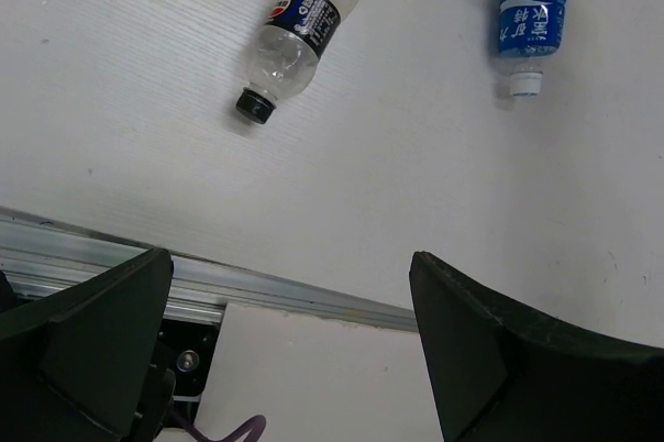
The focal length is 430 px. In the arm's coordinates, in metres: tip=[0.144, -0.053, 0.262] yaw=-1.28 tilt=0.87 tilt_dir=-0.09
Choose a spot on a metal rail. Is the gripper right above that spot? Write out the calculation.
Metal rail: at (290, 297)
Where the gripper would land: (187, 204)
Error right in the image: about 0.098 m
Error up in the image: about -0.096 m
Image right, in the arm's axes = (cos(yaw), sin(yaw)) = (cos(-1.28), sin(-1.28)) = (0.287, -0.958)
Image up, in the arm's axes = (-sin(yaw), cos(yaw)) = (0.958, 0.287)
Move = error right * image right + error up * image up = 0.098 * (0.287, -0.958) + (-0.096) * (0.958, 0.287) = (-0.064, -0.121) m
Goal = tip + move = (0.144, -0.053) + (-0.064, -0.121) = (0.080, -0.174) m
Length of the move = sqrt((-0.064)^2 + (-0.121)^2) = 0.137 m
Lined up (within 0.02 m)? 0.137 >= 0.02, so no
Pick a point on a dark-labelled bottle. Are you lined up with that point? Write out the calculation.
Dark-labelled bottle: at (290, 36)
Where the gripper would land: (187, 204)
Error right in the image: about 0.075 m
Error up in the image: about 0.136 m
Image right, in the arm's axes = (cos(yaw), sin(yaw)) = (cos(-1.28), sin(-1.28)) = (0.287, -0.958)
Image up, in the arm's axes = (-sin(yaw), cos(yaw)) = (0.958, 0.287)
Move = error right * image right + error up * image up = 0.075 * (0.287, -0.958) + 0.136 * (0.958, 0.287) = (0.152, -0.033) m
Goal = tip + move = (0.144, -0.053) + (0.152, -0.033) = (0.296, -0.086) m
Length of the move = sqrt(0.152^2 + (-0.033)^2) = 0.156 m
Lined up (within 0.02 m)? 0.156 >= 0.02, so no
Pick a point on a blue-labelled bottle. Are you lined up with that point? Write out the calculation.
Blue-labelled bottle: at (532, 18)
Where the gripper would land: (187, 204)
Error right in the image: about 0.336 m
Error up in the image: about 0.183 m
Image right, in the arm's axes = (cos(yaw), sin(yaw)) = (cos(-1.28), sin(-1.28)) = (0.287, -0.958)
Image up, in the arm's axes = (-sin(yaw), cos(yaw)) = (0.958, 0.287)
Move = error right * image right + error up * image up = 0.336 * (0.287, -0.958) + 0.183 * (0.958, 0.287) = (0.272, -0.269) m
Goal = tip + move = (0.144, -0.053) + (0.272, -0.269) = (0.416, -0.322) m
Length of the move = sqrt(0.272^2 + (-0.269)^2) = 0.383 m
Lined up (within 0.02 m)? 0.383 >= 0.02, so no
